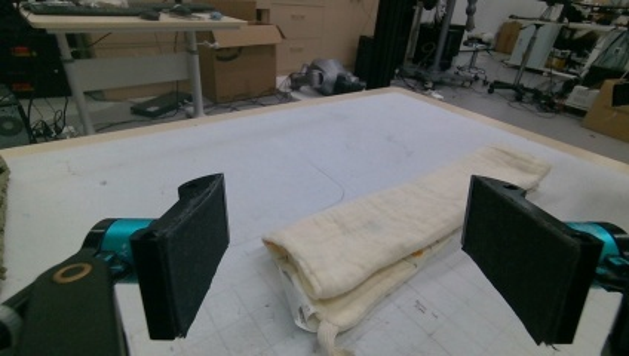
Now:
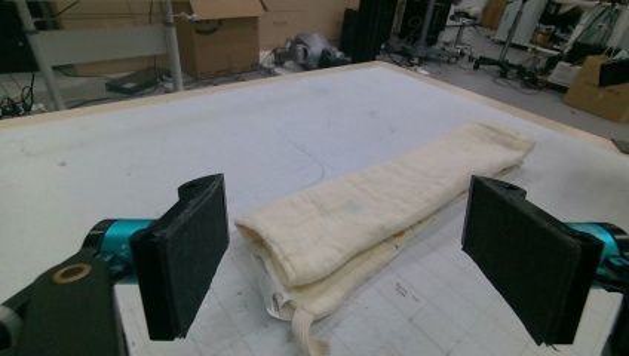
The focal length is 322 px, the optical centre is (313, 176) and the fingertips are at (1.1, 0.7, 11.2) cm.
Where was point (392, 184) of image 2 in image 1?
[410, 205]
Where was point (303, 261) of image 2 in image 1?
[327, 276]
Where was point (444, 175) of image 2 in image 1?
[460, 198]
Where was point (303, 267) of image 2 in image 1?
[328, 281]
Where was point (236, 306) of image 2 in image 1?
[264, 317]
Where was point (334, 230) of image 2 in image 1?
[356, 248]
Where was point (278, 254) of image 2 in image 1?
[304, 268]
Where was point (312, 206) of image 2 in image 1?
[334, 225]
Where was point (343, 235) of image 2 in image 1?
[364, 252]
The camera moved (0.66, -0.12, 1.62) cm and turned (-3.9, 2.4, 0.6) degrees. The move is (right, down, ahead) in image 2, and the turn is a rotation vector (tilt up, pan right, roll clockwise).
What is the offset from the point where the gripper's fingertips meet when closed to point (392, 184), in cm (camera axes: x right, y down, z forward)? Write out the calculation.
Match in image 1: (410, 205)
Lens distortion: small
Corrected for the turn = (410, 205) rotated by (3.9, -2.4, -0.6) degrees = (395, 182)
Shift in x = 395 − 392 = 3 px, too small to triangulate
Estimated depth ≈ 25.7 cm
Right of the camera = (x − centre x) × depth / focal length = (392 − 313) × 25.7 / 322 = 6.3 cm
Down from the camera = (y − centre y) × depth / focal length = (184 − 176) × 25.7 / 322 = 0.6 cm
From the fingertips = (right, down, depth) − fingertips = (6.3, 0.6, 25.7) − (1.1, 0.7, 11.2) = (5.2, -0.1, 14.5) cm
Would the fingertips close on that exact spot? no
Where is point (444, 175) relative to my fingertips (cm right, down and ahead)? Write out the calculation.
Match in image 1: (460, 198)
Lens distortion: small
Corrected for the turn = (460, 198) rotated by (3.9, -2.4, -0.6) degrees = (444, 174)
Shift in y = 174 − 175 = -1 px, too small to triangulate
Estimated depth ≈ 26.9 cm
Right of the camera = (x − centre x) × depth / focal length = (444 − 313) × 26.9 / 322 = 10.9 cm
Down from the camera = (y − centre y) × depth / focal length = (175 − 176) × 26.9 / 322 = -0.1 cm
From the fingertips = (right, down, depth) − fingertips = (10.9, -0.1, 26.9) − (1.1, 0.7, 11.2) = (9.8, -0.8, 15.7) cm
Would the fingertips close on that exact spot? no
